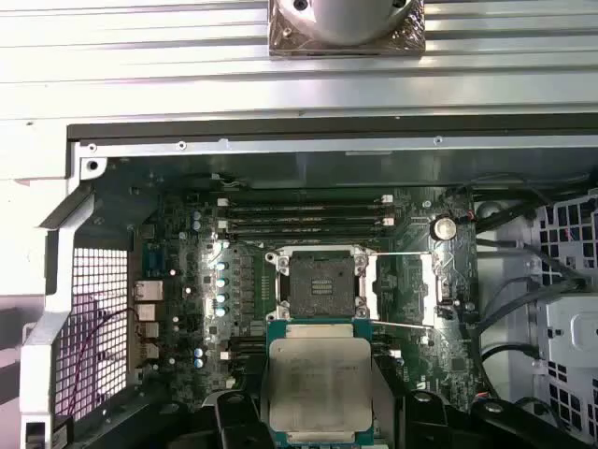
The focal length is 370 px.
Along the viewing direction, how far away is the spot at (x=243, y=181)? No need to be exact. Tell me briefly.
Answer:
Approximately 338mm.
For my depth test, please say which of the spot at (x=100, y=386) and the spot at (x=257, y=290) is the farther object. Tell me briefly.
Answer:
The spot at (x=257, y=290), I'd say.
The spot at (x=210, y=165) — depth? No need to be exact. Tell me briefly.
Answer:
Roughly 273mm from the viewpoint.
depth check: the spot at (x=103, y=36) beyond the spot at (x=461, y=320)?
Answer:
Yes
